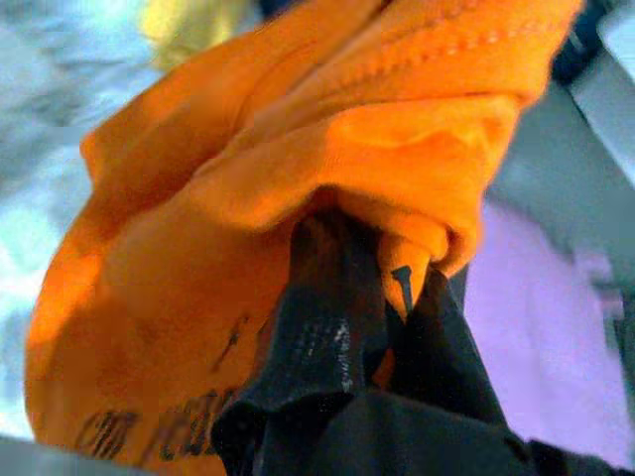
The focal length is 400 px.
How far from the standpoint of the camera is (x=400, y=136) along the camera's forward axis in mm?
66

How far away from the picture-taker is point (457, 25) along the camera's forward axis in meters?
0.063

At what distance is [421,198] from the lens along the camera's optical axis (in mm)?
67

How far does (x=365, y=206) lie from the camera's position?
7.0 cm

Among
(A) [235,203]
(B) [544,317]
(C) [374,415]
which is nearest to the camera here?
(C) [374,415]

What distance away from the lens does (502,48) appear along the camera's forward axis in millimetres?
63

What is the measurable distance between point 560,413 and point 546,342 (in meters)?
0.104

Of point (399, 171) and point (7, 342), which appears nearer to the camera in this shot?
point (399, 171)

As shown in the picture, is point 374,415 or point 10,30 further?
point 10,30

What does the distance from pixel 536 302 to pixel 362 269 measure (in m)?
0.687

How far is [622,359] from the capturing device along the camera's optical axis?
66.6 cm

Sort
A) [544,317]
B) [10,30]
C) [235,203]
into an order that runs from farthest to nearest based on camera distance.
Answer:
1. [10,30]
2. [544,317]
3. [235,203]

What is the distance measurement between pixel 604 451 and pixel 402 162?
666 millimetres

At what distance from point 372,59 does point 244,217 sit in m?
0.039

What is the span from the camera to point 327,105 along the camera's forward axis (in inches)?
3.03

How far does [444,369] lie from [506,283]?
25.13 inches

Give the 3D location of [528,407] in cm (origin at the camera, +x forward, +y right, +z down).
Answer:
(51.9, 27.4, 22.7)

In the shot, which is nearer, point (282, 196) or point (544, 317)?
point (282, 196)

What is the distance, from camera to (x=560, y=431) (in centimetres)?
51.9

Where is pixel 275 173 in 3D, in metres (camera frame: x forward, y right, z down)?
(0.075, -0.008, -0.011)

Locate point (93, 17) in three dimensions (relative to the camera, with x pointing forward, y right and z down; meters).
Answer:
(0.812, -0.459, -0.442)

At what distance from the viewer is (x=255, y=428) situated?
0.203 ft
